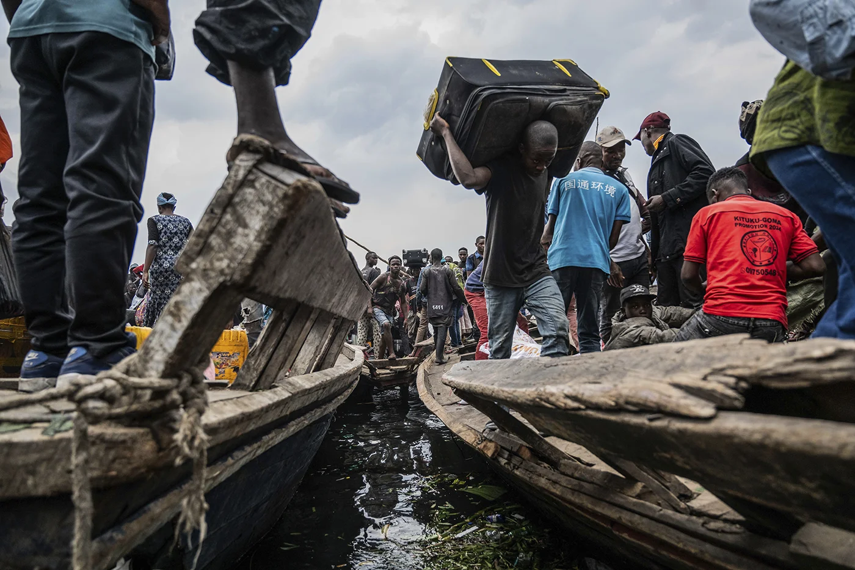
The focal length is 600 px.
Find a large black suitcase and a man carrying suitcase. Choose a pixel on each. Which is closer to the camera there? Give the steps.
Large black suitcase: at (508, 109), depth ≈ 254.5 cm
Man carrying suitcase: at (515, 236), depth ≈ 284.1 cm
Comparison: 254.5 < 284.1
Closer: large black suitcase
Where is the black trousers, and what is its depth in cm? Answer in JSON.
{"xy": [79, 183], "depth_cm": 150.8}
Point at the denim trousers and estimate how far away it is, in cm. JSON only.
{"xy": [730, 328], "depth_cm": 242.7}
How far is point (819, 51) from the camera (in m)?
1.395
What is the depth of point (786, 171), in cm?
161.0
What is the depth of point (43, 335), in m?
1.606
